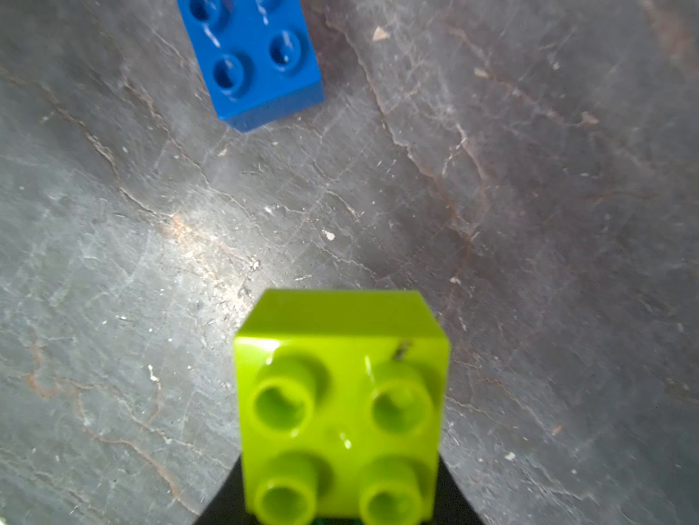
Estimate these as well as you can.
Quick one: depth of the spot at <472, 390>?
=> It's 14.1 centimetres away.
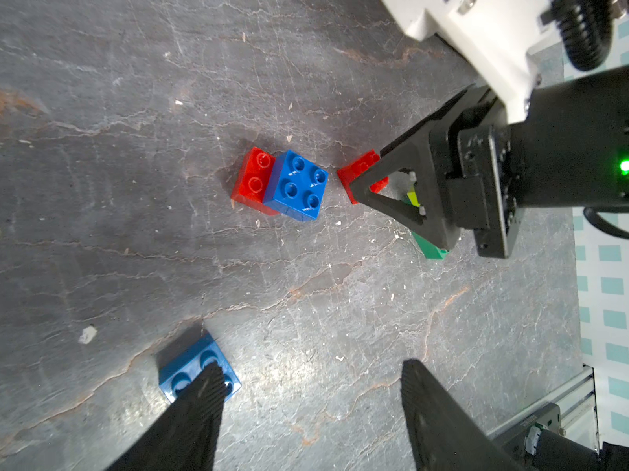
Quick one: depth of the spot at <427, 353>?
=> It's 27.7 centimetres away.
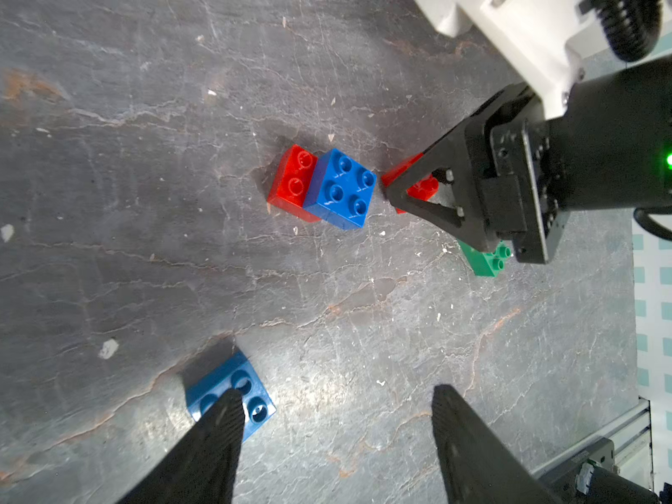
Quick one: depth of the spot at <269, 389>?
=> It's 16.8 centimetres away.
